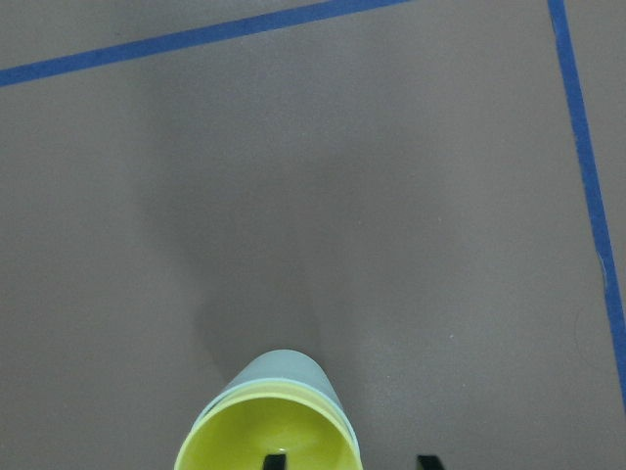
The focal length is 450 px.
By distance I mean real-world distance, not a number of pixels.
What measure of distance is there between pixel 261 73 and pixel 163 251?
0.13 m

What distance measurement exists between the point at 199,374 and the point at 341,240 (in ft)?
0.40

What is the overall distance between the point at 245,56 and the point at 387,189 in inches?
4.78

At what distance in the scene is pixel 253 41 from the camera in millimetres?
281

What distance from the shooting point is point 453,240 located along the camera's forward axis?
28.3 cm

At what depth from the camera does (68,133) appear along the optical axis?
28.1 centimetres

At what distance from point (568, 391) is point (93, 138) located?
33.8 centimetres

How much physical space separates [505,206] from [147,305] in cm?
23.3

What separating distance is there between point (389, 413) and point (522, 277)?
0.12 metres

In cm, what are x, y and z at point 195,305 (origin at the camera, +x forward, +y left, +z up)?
(28.3, 7.4, -4.5)

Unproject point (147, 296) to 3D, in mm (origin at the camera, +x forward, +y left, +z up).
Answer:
(283, 104, -39)

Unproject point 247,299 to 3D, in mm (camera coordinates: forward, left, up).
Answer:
(283, 41, -41)

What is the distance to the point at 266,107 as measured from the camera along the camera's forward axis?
11.07 inches

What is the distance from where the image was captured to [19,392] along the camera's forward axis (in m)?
0.28

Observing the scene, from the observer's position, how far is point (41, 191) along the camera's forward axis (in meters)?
0.28

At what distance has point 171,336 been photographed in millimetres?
283

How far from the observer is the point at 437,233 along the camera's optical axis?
283 millimetres

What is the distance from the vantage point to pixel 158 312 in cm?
28.3
